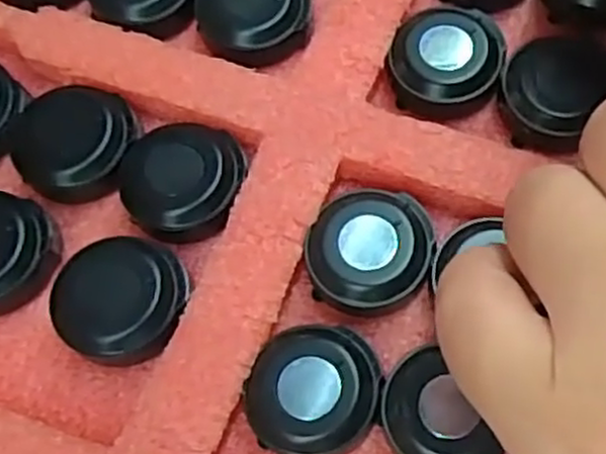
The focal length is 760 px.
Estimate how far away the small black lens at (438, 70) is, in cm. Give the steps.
Opposite edges: (385, 61), (505, 61)
True size: about 3.2 cm
Apparent size = 505 - 385 = 120 px
Depth = focal length * true size / apparent size = 760 * 3.2 / 120 = 20.3 cm
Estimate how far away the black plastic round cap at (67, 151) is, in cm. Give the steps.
Opposite edges: (11, 135), (139, 134)
True size: about 3.3 cm
Apparent size = sqrt((139 - 11)^2 + (135 - 134)^2) = 128 px
Depth = focal length * true size / apparent size = 760 * 3.3 / 128 = 19.6 cm
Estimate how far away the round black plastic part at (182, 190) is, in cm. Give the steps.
Opposite edges: (118, 175), (245, 175)
True size: about 3.2 cm
Apparent size = 245 - 118 = 127 px
Depth = focal length * true size / apparent size = 760 * 3.2 / 127 = 19.1 cm
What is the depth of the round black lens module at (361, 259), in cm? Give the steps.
Opposite edges: (303, 252), (433, 252)
True size: about 3.1 cm
Apparent size = 433 - 303 = 130 px
Depth = focal length * true size / apparent size = 760 * 3.1 / 130 = 18.1 cm
